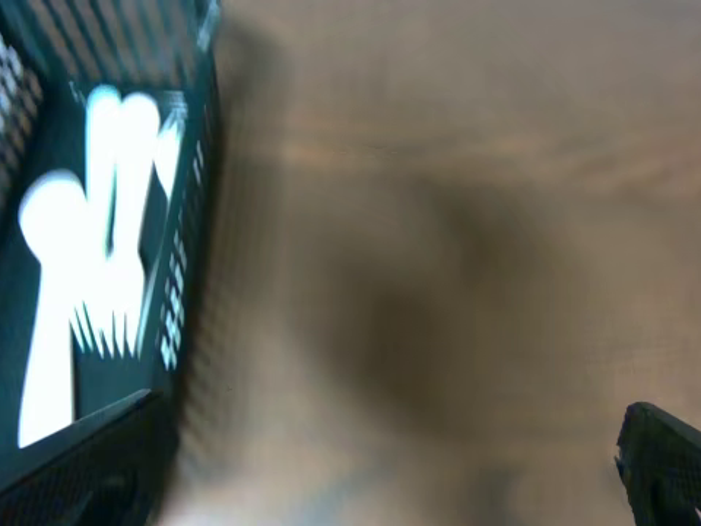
Operator: Gripper-to-dark basket at column 25, row 53 alignment offset, please.
Robot: 0.212 m left, 0.068 m up.
Operator: Estimate the straight-line distance from the gripper tips to the white utensil at column 51, row 216.
Robot: 0.265 m.
Operator: Along the direction of approach, how far does the dark basket at column 25, row 53 lie ahead of the tips?
Robot: 0.220 m.
